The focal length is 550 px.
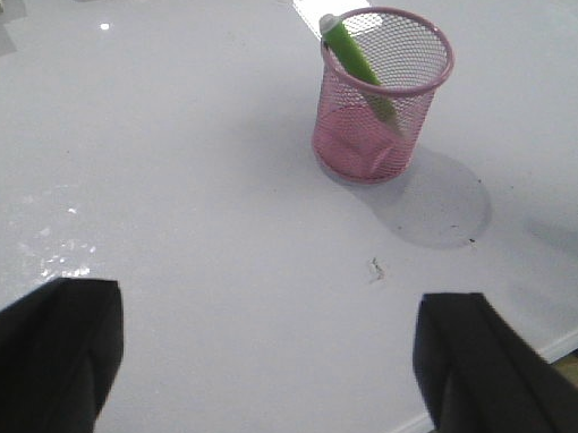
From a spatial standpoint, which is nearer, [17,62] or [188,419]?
[188,419]

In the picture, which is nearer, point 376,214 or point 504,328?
point 504,328

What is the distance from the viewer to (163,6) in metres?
0.544

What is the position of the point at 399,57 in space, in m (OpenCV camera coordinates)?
(0.082, -0.118, 0.410)

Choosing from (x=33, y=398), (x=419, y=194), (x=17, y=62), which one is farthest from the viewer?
(x=17, y=62)

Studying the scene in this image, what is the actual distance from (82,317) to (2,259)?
1.068ft

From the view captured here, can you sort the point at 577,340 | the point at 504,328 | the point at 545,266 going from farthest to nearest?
the point at 545,266 → the point at 577,340 → the point at 504,328

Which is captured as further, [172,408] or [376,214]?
[376,214]

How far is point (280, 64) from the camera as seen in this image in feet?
1.660

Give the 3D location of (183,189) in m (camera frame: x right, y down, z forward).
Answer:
(-0.080, -0.020, 0.420)

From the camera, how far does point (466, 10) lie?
1.858 feet

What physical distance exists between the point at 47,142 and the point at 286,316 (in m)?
0.238

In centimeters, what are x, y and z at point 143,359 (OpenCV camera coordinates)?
(-9.0, 8.8, 34.6)

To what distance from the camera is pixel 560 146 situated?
466mm

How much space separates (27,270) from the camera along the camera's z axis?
37.5 cm

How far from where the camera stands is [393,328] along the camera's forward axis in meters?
0.368

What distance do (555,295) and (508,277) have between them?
3.2 cm

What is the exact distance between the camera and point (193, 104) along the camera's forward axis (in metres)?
0.471

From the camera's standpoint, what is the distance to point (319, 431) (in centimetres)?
33.0

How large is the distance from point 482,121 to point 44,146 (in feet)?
1.185

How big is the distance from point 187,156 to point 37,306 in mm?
352

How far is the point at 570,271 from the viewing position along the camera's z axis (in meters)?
0.399

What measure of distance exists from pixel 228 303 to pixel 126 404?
0.281 ft
